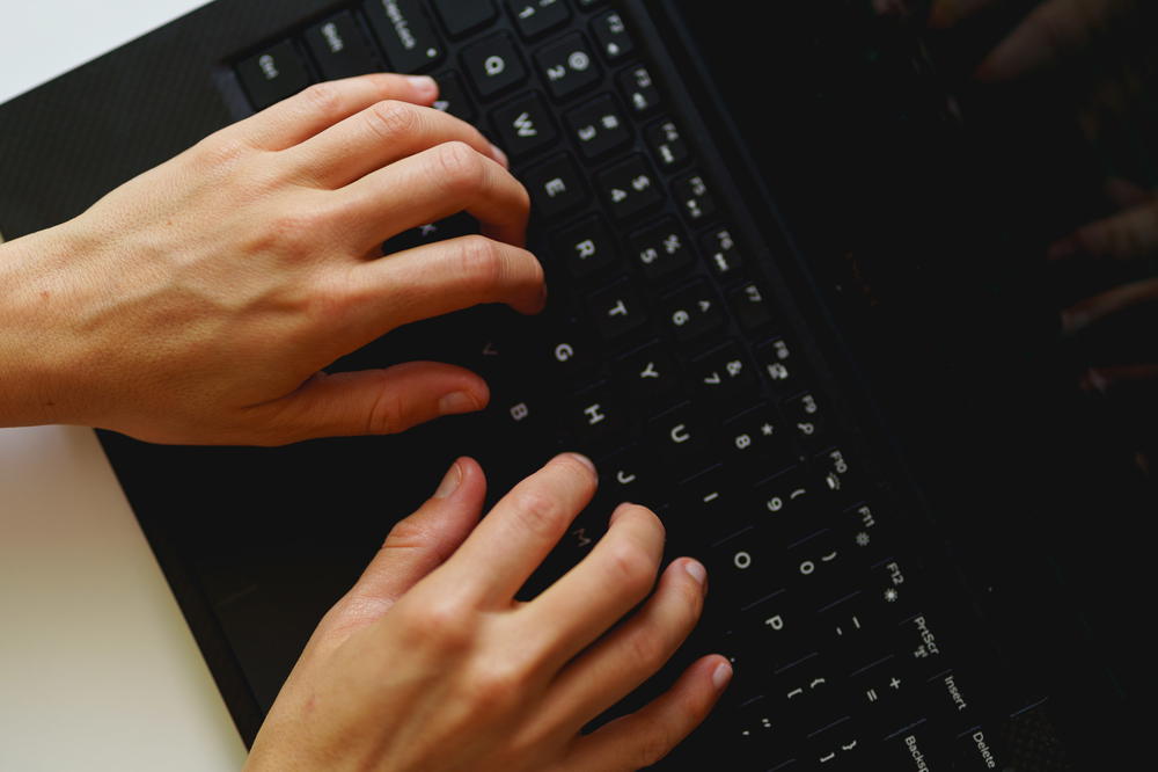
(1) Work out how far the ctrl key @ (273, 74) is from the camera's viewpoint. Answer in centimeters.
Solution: 28.0 cm, roughly.
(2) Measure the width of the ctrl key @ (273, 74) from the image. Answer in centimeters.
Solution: Probably around 1.7 cm.
